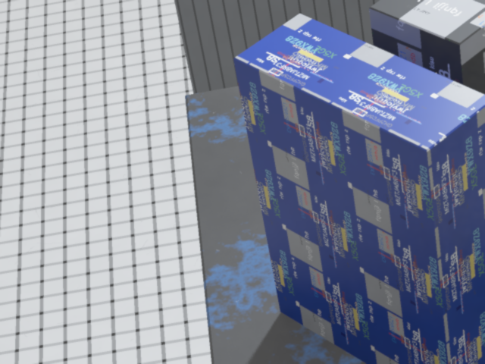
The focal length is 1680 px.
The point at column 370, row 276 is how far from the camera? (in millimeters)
~1001 millimeters
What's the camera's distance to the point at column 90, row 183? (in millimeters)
~2627 millimeters
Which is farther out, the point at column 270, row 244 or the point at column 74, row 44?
The point at column 74, row 44
